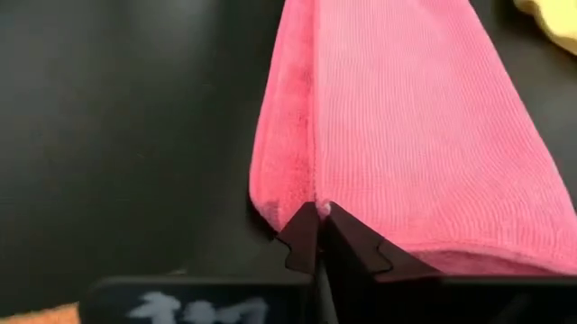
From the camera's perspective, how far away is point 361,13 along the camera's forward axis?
0.679 feet

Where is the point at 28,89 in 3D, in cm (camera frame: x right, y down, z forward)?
(-12.0, -3.4, 13.3)

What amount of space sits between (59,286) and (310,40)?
175 mm

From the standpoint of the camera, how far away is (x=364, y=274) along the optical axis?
6.2cm

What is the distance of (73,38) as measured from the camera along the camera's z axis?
0.155 meters

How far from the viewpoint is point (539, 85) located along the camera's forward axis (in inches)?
8.72

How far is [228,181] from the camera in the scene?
0.419ft

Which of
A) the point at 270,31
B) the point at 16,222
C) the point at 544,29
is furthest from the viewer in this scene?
the point at 544,29

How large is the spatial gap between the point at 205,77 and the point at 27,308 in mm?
119

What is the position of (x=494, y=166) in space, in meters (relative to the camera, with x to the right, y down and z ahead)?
(0.105, 0.002, 0.150)

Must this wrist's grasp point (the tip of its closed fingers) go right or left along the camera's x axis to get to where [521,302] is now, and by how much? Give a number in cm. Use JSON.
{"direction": "right", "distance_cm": 1.8}

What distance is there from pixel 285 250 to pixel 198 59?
13.4 centimetres

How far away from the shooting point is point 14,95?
0.425 ft

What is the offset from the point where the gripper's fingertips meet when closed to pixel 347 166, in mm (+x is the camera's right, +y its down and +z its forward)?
(16, -17, 29)

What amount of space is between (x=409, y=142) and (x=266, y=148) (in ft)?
0.244

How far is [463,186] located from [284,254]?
11.4 cm

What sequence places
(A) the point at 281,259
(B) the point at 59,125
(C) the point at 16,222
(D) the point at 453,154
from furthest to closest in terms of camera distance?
(D) the point at 453,154, (B) the point at 59,125, (C) the point at 16,222, (A) the point at 281,259

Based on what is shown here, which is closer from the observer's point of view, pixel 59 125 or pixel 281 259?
pixel 281 259

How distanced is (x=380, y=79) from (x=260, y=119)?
0.256ft

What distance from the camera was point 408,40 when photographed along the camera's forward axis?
0.652 ft

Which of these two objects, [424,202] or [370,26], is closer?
[424,202]

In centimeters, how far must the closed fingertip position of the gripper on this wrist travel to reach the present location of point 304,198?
1.8

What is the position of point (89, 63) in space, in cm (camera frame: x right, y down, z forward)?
(-10.2, -5.1, 14.8)

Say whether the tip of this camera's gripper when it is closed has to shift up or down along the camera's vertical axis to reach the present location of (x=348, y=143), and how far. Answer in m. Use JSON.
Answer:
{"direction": "up", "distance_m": 0.028}

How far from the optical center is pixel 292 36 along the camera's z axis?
0.616 feet

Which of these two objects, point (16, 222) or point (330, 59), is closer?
point (16, 222)

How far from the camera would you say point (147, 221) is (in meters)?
0.111
